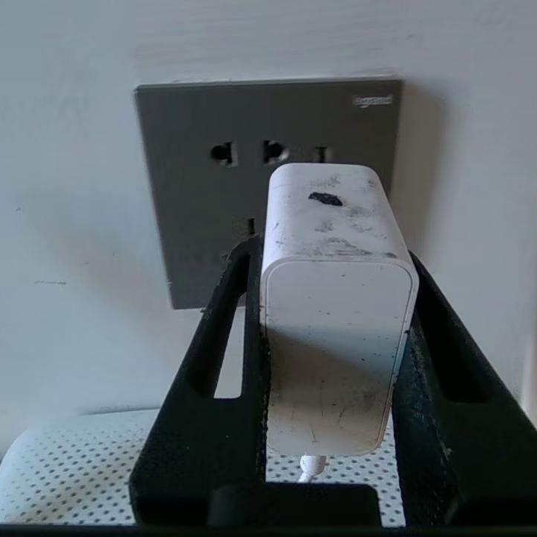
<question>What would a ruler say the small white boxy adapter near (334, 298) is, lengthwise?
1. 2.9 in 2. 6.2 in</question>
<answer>1</answer>
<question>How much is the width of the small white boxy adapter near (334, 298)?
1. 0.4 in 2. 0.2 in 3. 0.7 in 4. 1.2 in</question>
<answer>4</answer>
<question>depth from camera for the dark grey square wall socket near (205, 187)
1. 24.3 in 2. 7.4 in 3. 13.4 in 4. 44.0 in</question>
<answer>2</answer>
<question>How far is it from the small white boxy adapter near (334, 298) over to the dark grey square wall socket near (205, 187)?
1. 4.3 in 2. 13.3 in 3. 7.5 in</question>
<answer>1</answer>
